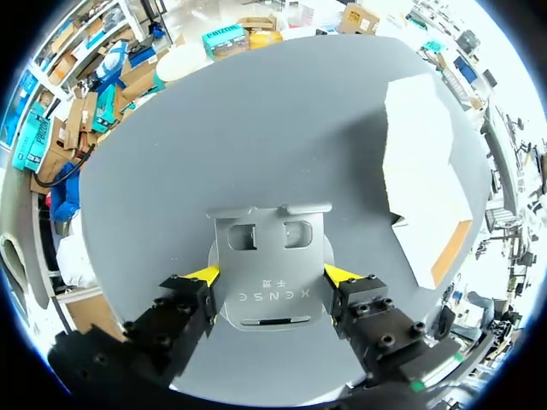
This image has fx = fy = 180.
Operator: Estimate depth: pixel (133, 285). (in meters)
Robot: 0.21
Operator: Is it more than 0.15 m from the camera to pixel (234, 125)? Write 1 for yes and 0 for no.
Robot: 1
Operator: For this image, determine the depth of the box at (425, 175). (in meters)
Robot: 0.15
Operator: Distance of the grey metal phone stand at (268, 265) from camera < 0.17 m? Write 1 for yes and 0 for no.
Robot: 1
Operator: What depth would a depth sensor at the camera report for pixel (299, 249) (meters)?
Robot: 0.09
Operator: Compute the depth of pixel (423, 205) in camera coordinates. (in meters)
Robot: 0.16
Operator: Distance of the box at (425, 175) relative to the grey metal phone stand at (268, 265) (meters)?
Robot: 0.19
